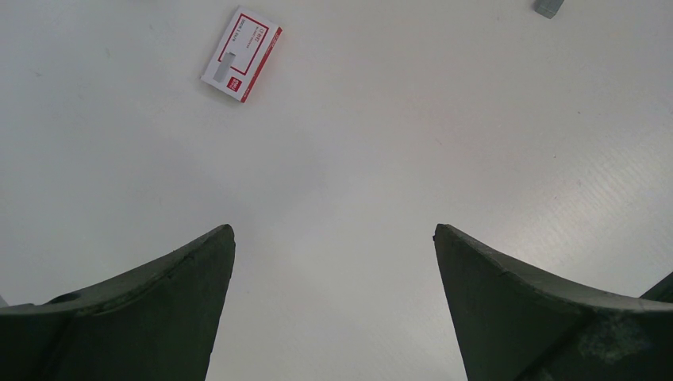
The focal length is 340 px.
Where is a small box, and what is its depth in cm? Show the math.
Location: (251, 36)
Edges: (220, 42), (263, 65)
Span in the image = √((263 - 220)² + (65 - 42)²) = 49 px
Actual span ≈ 4.1 cm
Depth = focal length · actual span / span in the image = 340 · 4.1 / 49 = 28.4 cm
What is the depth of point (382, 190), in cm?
27.9
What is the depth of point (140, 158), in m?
0.30
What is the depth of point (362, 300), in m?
0.28
